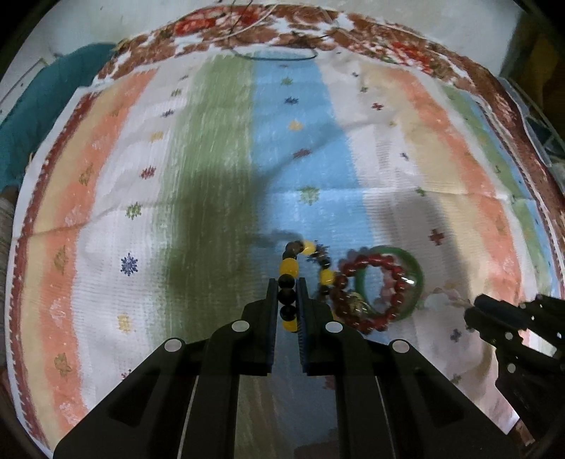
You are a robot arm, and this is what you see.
- Quick one: depth of pixel [321, 386]?
- 14.9 cm
- Work out how far pixel [112, 260] is from the camera's viewpoint.
- 17.2 cm
- What distance separates pixel [436, 174] from the camera?
- 24.5 cm
- What is the true 3D distance from pixel [249, 66] to the striped cloth at [211, 176]?
- 27.8 cm
